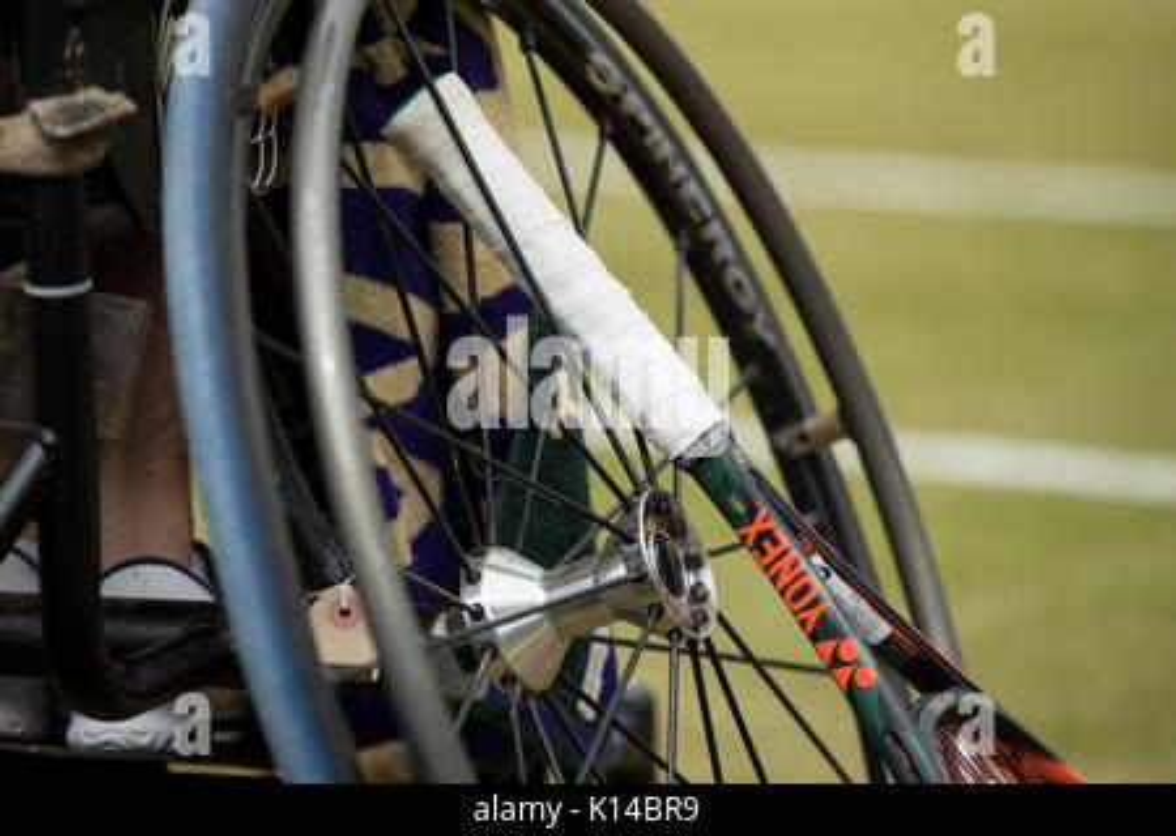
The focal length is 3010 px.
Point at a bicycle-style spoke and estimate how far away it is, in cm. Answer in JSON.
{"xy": [419, 343], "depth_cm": 137.3}
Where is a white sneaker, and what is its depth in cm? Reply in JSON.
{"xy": [158, 717], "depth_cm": 139.5}
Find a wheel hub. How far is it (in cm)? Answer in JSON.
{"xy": [589, 594], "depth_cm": 130.9}
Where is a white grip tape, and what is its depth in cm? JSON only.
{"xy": [557, 267], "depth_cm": 134.8}
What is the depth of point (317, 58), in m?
1.188
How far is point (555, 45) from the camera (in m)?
1.493
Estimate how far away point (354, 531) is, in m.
1.099
